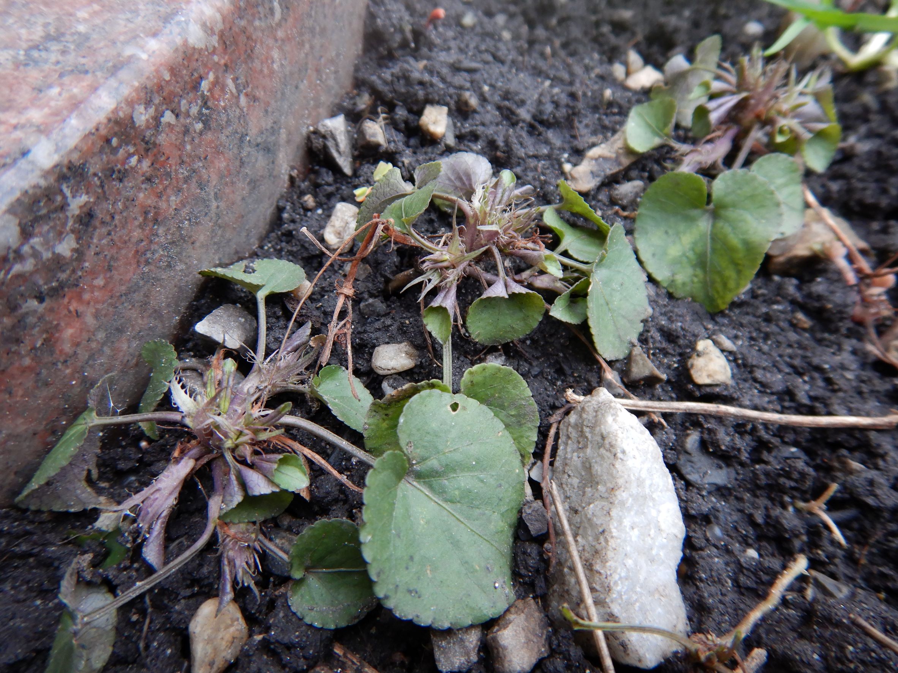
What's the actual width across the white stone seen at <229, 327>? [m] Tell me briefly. My estimate is 0.012 m.
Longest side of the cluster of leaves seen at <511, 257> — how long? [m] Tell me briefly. Probably 0.063 m.
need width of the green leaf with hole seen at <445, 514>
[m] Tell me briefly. It measures about 0.027 m.
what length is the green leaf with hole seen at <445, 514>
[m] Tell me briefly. I'd guess 0.040 m.
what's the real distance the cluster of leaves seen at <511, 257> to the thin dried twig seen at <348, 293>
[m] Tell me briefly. Just about 0.037 m.
